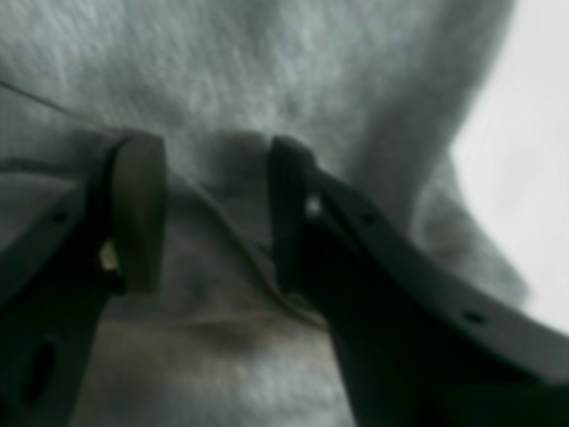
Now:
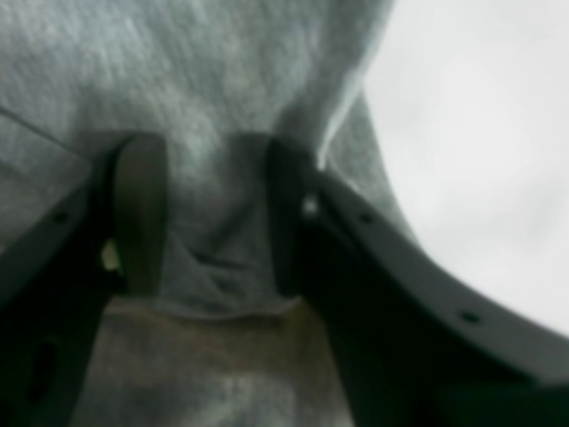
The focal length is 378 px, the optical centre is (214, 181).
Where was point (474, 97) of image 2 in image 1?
[489, 134]
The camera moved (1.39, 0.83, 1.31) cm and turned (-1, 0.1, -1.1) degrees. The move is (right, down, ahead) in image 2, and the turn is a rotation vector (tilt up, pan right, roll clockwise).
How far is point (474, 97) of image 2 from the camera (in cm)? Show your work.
Match in image 1: (489, 134)
Lens distortion: small
With the camera's turn undone = (489, 134) rotated by (1, -0.1, 1.1) degrees = (490, 133)
Disparity in y = 133 - 97 = 36 px
Pixels from centre = 133 - 181 = -48 px
Depth = (focal length * move down - pixels from centre * move ahead) / disparity = (378 * 0.83 - (-48) * 1.31) / 36 = (313.74 - (-62.88)) / 36 = 376.62 / 36 = 10.5 cm
